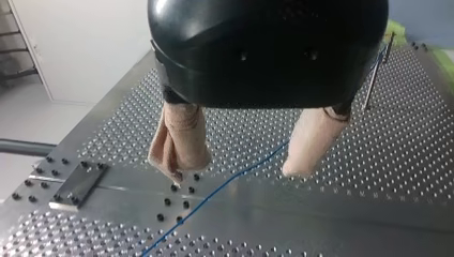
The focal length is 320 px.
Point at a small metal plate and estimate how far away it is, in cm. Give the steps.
Position in the image: (71, 195)
Edges: (60, 209), (95, 164)
Size in the image = √((95 - 60)² + (209 - 164)²) = 57 px
True size ≈ 9.8 cm
Distance = focal length · true size / size in the image = 320 · 9.8 / 57 = 55.0 cm
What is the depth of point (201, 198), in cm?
51.8
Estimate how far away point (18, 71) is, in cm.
227.6
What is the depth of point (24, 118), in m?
1.959
